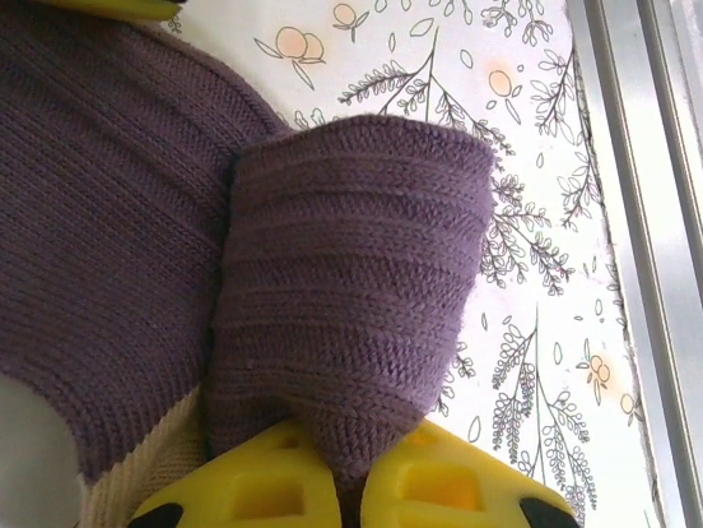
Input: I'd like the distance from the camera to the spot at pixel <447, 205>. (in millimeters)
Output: Roughly 76 millimeters.
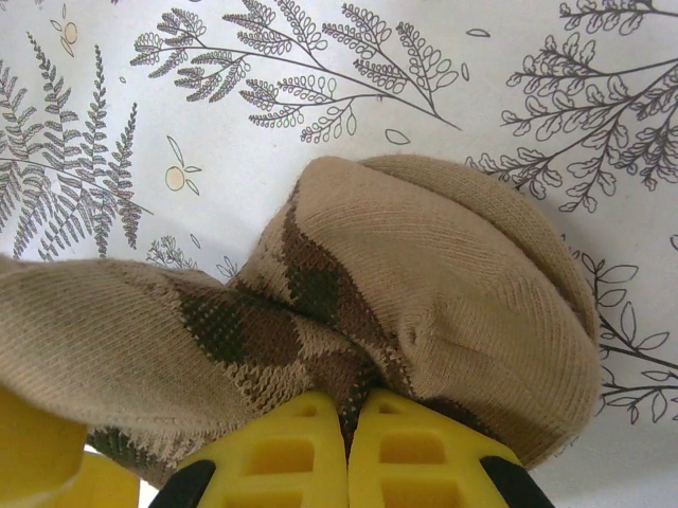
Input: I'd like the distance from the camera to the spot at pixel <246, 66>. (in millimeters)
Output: Roughly 116 millimeters.
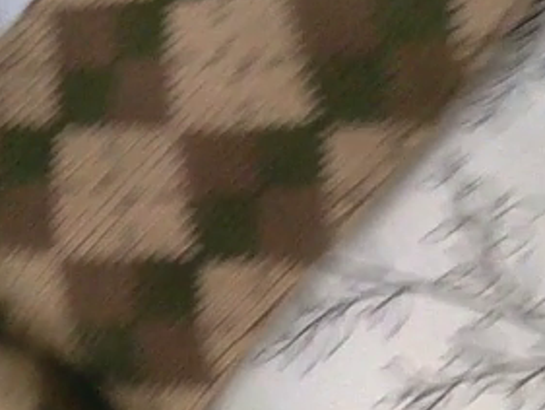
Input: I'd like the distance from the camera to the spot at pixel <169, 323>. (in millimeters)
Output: Roughly 130 millimeters.
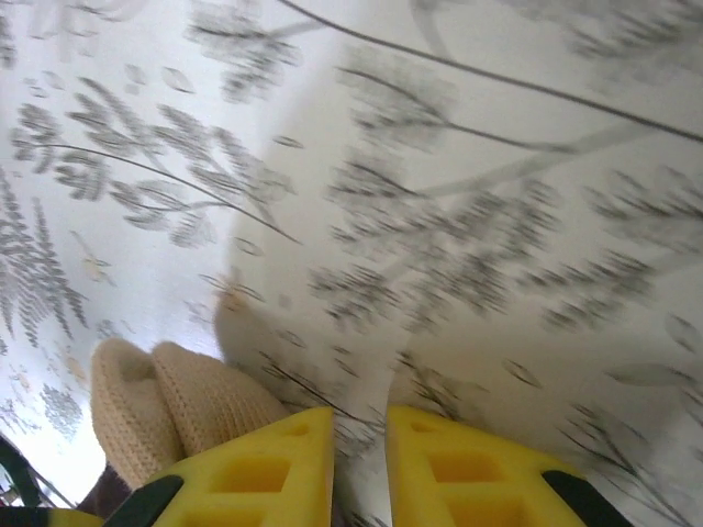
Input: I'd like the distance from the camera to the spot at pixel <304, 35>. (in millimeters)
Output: Roughly 69 millimeters.
